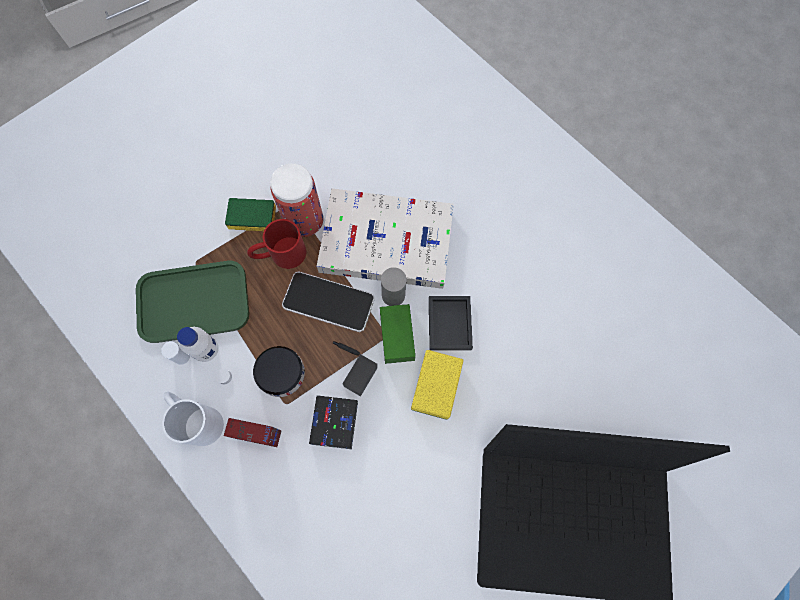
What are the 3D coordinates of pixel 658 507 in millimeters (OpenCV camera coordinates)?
(428, 343, 919)

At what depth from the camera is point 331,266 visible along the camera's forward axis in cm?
101.3

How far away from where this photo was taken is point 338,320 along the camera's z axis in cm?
100.9

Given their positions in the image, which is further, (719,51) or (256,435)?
(719,51)

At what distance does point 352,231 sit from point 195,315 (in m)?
0.325

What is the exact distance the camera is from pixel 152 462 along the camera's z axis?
168.4cm

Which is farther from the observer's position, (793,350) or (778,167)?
(778,167)

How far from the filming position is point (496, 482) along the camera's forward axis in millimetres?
927

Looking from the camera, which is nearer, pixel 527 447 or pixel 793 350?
pixel 527 447

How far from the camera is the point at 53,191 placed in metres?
1.089

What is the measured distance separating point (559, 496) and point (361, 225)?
586 mm

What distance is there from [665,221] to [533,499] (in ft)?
1.952

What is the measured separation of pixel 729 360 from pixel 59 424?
181.4 cm

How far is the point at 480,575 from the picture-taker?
2.901ft

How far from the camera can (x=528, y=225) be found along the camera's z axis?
3.554ft

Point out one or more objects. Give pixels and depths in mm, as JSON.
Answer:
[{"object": "mug", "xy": [281, 240], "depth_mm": 1059}]

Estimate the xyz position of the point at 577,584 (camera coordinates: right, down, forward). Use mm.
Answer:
(282, 452, 883)

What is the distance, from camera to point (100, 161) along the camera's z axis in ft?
3.643
